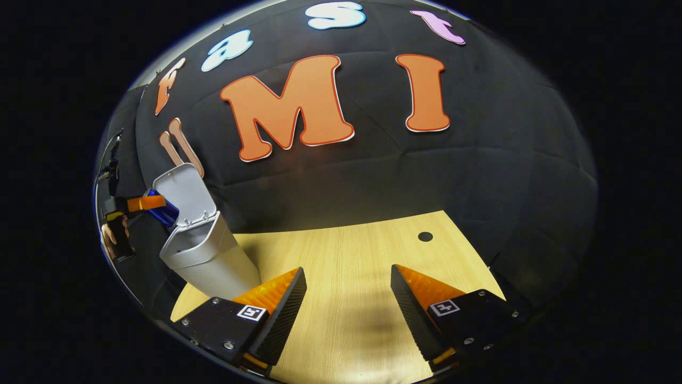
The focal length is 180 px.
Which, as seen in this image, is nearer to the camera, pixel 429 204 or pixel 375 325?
pixel 375 325

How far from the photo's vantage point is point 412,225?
592mm

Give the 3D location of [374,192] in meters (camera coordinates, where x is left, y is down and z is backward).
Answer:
(-0.111, -0.015, -0.564)

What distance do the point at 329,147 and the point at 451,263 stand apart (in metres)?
0.531

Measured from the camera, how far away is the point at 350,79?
35.4 cm

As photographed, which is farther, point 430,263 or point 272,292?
point 430,263

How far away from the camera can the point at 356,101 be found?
392 millimetres

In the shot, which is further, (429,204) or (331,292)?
(429,204)

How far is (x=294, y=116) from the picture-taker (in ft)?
1.325

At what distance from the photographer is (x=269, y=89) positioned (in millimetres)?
351

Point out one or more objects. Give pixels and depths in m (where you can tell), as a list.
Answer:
- bin (205, 255): 0.267 m
- blue can (162, 214)
- wooden desktop (346, 267): 0.481 m

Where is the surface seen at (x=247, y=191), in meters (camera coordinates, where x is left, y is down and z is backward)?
(0.329, -0.022, -0.538)

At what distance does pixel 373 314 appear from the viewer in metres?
0.319

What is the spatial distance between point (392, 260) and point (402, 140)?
40.6cm

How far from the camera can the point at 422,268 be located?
0.416 metres

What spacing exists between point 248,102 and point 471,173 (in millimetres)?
809

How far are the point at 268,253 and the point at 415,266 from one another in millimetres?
513

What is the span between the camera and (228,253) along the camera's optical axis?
1.132ft
